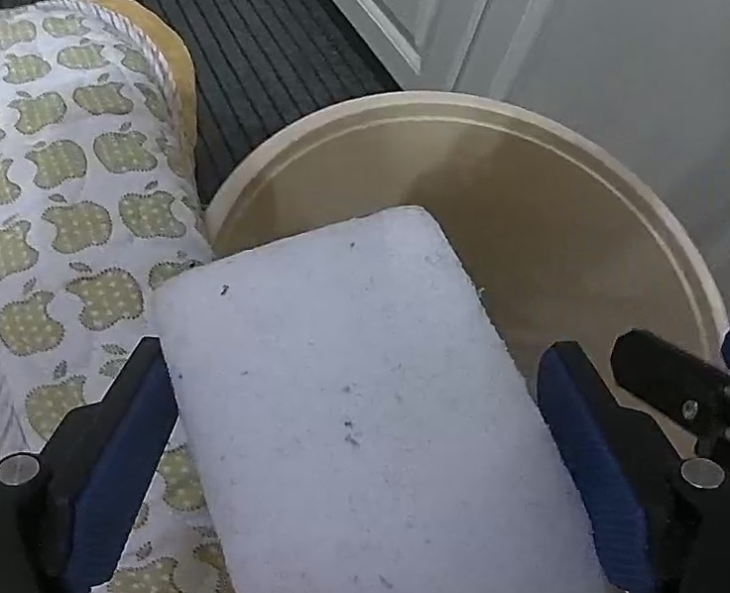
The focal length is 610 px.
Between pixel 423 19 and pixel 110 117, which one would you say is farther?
pixel 423 19

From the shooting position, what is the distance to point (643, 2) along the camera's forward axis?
457 mm

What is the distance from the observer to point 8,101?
0.179 meters

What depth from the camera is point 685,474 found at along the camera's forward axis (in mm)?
77

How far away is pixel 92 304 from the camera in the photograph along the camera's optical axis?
155 millimetres

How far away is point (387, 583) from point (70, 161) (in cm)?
15.4

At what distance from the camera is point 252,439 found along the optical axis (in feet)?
0.320

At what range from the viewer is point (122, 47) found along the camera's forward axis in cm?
20.8

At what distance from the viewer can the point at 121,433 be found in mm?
89

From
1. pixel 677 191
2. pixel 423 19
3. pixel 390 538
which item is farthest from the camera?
pixel 423 19

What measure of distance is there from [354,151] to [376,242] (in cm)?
21.1

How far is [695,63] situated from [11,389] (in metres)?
0.525

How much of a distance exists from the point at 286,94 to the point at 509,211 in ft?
2.018

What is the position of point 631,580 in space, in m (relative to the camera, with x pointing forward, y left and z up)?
(0.072, -0.036, -0.040)

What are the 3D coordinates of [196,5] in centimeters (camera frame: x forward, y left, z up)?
(95.4, 29.8, 50.2)

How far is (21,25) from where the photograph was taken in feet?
0.652

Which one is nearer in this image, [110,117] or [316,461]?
[316,461]
